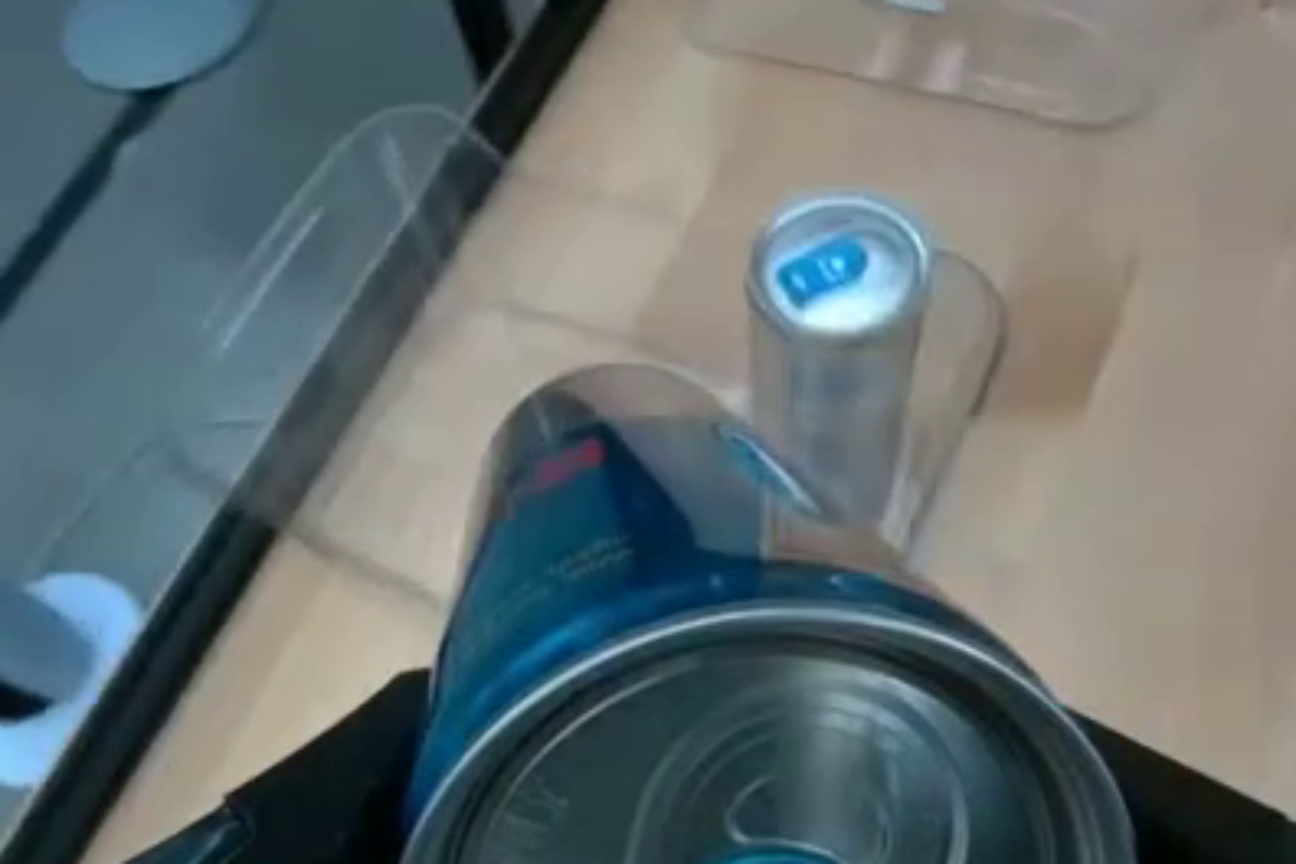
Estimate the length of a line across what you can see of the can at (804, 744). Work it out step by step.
Physical size ≈ 4.8 cm
Edges: (423, 744), (1088, 744)
Size in the image = 1088 - 423 = 665 px
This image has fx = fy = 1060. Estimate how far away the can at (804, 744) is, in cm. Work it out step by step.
Distance from the camera = focal length × physical size / size in the image = 1060 × 4.8 / 665 = 7.7 cm
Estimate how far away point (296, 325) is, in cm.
50.0
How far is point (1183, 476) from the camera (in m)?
0.409
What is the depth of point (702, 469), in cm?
11.0
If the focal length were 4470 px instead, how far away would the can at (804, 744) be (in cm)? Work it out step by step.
Distance from the camera = focal length × physical size / size in the image = 4470 × 4.8 / 665 = 32.3 cm
